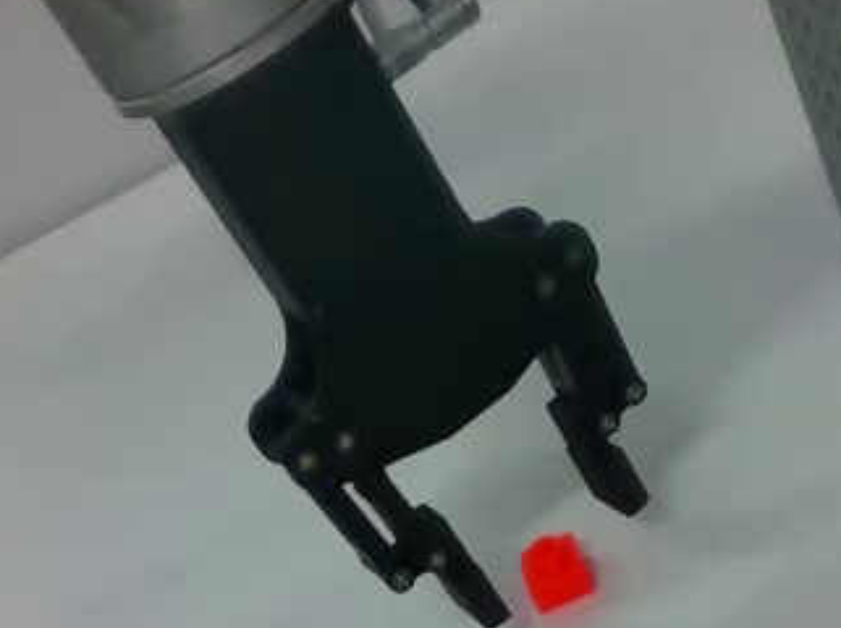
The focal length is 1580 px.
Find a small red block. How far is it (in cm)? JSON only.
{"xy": [559, 569], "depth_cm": 39.7}
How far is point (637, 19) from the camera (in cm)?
61.9
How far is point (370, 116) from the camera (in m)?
0.315
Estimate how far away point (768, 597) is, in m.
0.375
